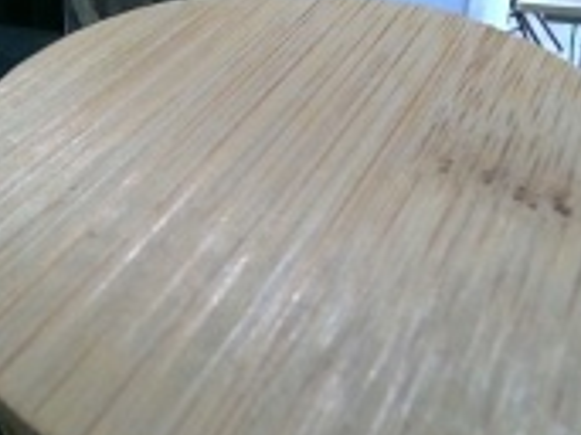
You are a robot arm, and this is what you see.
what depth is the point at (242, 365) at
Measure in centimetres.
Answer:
Around 4.8 centimetres.
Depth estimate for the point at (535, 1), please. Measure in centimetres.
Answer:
Around 147.2 centimetres.
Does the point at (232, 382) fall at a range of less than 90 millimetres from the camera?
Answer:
Yes.
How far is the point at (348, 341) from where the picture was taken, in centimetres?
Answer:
Around 5.0 centimetres.
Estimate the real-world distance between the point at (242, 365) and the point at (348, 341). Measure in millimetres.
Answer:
Around 7 millimetres.
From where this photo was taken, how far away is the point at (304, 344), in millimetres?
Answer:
Around 50 millimetres.
